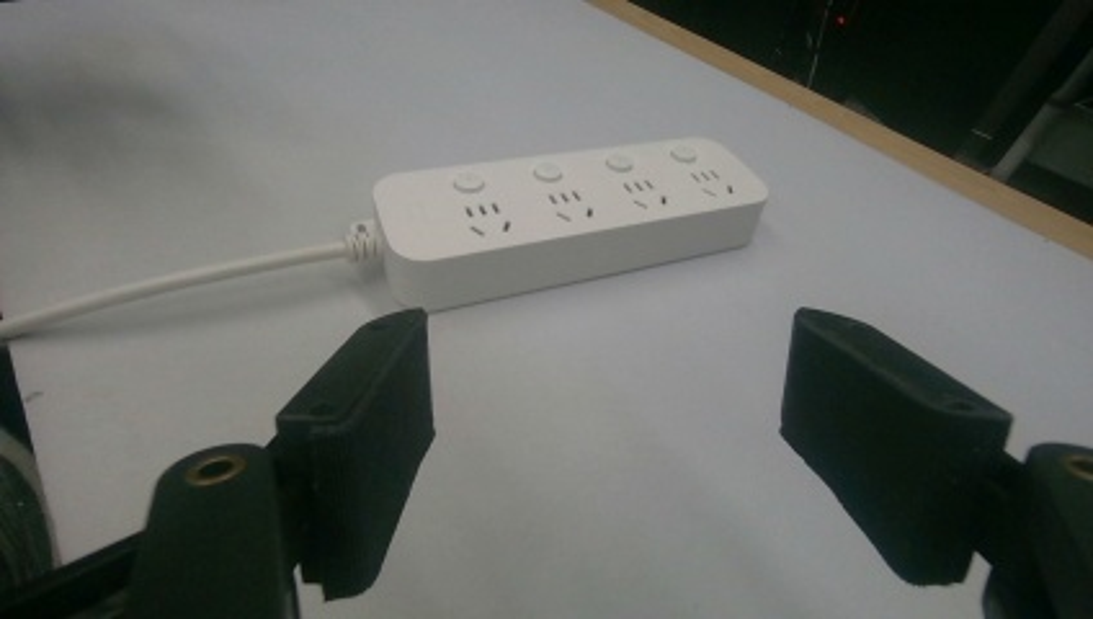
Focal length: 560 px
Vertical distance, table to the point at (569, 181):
3.2 cm
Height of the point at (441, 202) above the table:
3.2 cm
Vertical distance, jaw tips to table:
10.6 cm
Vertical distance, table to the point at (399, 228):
3.2 cm
